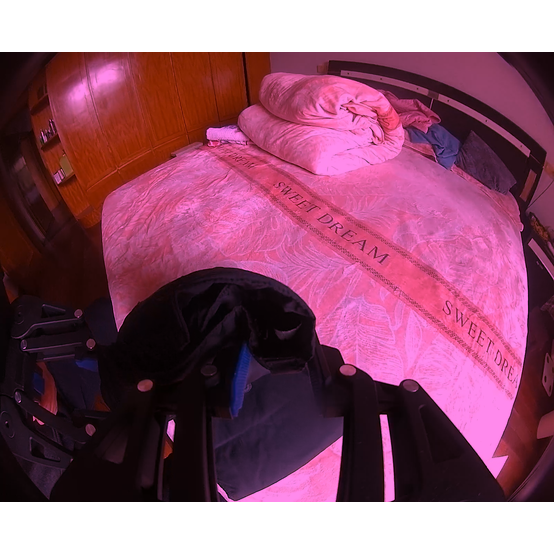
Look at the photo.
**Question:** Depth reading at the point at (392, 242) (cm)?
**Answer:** 47.8

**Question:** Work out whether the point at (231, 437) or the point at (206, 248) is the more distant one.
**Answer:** point at (206, 248)

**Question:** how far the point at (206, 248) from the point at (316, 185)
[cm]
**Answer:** 40.6

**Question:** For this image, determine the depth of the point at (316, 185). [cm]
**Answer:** 64.1

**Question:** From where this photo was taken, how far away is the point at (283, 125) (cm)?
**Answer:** 68.2

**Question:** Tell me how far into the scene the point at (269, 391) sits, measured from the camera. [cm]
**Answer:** 27.2

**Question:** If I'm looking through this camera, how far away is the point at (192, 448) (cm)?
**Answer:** 4.2

